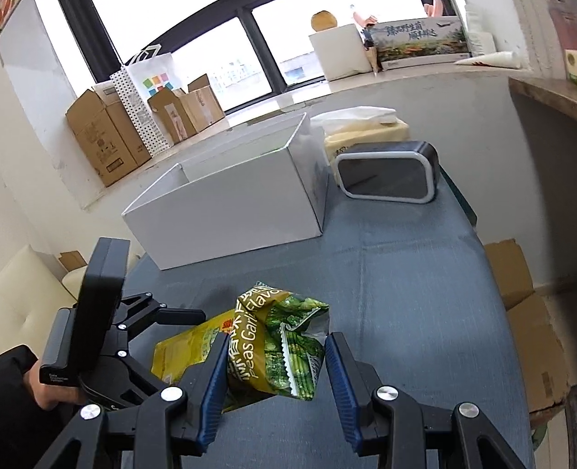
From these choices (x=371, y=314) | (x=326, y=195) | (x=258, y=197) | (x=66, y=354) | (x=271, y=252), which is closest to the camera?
(x=66, y=354)

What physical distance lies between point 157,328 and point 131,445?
0.950 feet

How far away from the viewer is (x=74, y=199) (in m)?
0.849

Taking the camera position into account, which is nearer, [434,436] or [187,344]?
[434,436]

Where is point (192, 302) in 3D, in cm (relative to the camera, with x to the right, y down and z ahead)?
(-12.2, 8.4, 33.1)

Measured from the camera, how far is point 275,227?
13.76 inches

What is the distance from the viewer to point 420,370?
16.5 cm

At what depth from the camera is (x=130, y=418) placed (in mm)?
60

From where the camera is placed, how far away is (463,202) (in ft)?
1.837

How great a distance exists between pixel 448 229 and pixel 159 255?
409mm

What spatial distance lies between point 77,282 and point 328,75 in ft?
4.495

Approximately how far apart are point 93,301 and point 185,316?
147mm

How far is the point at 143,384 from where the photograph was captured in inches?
6.71

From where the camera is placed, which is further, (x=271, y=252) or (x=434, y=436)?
(x=271, y=252)

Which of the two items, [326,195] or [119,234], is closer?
[326,195]

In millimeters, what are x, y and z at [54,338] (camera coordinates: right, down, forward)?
(-192, 79, 158)

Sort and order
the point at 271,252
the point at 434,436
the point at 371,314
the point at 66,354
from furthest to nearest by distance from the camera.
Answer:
the point at 271,252 → the point at 371,314 → the point at 66,354 → the point at 434,436

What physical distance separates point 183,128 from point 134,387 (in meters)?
0.939

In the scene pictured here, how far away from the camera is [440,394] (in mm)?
144

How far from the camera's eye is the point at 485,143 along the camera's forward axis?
1.607 feet

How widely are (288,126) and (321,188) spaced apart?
5.69 inches

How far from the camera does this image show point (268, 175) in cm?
30.9

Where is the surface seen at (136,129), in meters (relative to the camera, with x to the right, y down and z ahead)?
(-0.572, -0.420, 0.912)
